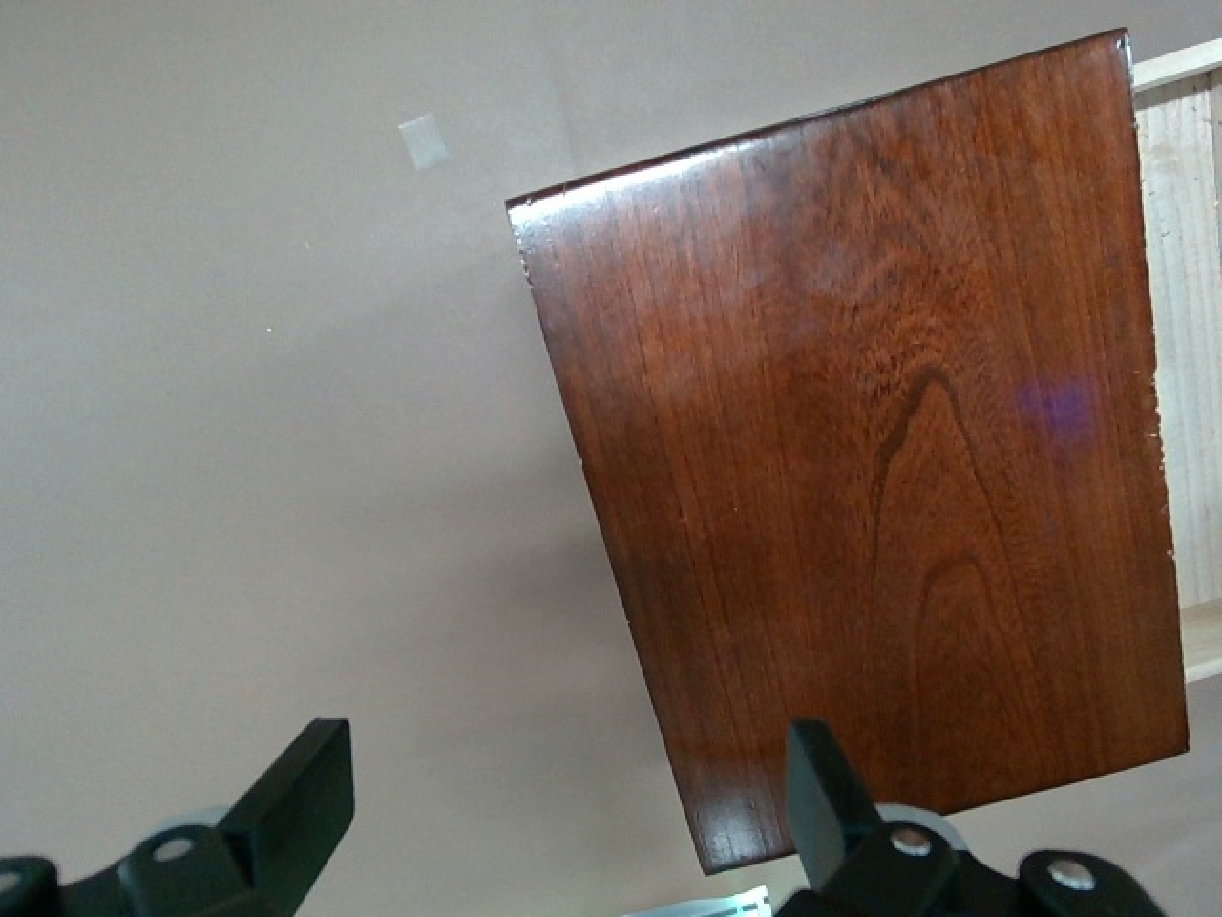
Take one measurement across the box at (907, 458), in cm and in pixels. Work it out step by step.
Real size ≈ 25.2 cm
Edge pixels: (606, 543), (1154, 390)
Size in pixels = √((1154 - 606)² + (543 - 390)²) = 569 px
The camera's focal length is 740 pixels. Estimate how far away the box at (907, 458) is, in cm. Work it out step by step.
Depth = focal length · real size / size in pixels = 740 · 25.2 / 569 = 32.8 cm
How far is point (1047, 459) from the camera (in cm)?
33.1
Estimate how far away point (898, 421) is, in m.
0.325
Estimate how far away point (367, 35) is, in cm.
46.8
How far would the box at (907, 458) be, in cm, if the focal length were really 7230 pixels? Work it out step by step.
Depth = focal length · real size / size in pixels = 7230 · 25.2 / 569 = 320.2 cm
